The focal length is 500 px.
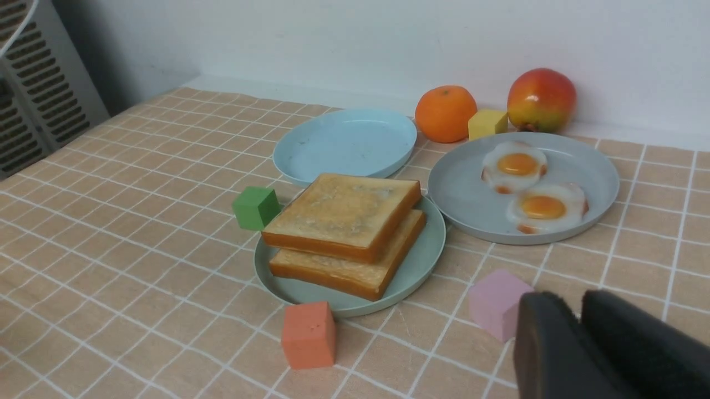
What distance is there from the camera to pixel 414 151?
0.631 metres

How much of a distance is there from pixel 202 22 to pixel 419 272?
2.208 ft

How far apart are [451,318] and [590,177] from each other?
0.761 ft

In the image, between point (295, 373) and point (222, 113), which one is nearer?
point (295, 373)

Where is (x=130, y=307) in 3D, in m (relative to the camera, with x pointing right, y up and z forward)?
(-0.225, -0.095, 0.483)

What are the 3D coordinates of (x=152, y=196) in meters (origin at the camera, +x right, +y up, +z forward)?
(-0.272, 0.016, 0.646)

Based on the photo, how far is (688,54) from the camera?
523mm

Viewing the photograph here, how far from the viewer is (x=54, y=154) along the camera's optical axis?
800 millimetres

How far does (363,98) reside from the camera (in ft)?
2.535

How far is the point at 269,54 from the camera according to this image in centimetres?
84.5

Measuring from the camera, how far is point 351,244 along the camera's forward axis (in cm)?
42.9

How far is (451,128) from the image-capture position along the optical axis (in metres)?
0.609

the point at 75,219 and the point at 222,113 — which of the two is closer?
the point at 75,219

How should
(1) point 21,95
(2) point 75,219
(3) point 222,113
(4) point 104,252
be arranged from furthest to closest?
(1) point 21,95
(3) point 222,113
(2) point 75,219
(4) point 104,252

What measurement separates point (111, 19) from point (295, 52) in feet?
1.555

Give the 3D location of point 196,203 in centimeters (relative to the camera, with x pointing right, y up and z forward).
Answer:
(-20.8, 0.7, 61.7)

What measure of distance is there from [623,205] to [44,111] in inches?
39.87

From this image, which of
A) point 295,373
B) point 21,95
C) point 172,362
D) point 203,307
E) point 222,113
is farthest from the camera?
point 21,95

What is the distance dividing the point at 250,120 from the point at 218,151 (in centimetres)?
9.0

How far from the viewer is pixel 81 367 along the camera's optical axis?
43.2 cm

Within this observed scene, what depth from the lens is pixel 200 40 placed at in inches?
36.22

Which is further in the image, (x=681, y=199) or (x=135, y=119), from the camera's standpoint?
(x=135, y=119)

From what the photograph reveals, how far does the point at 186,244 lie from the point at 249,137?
23.7 centimetres
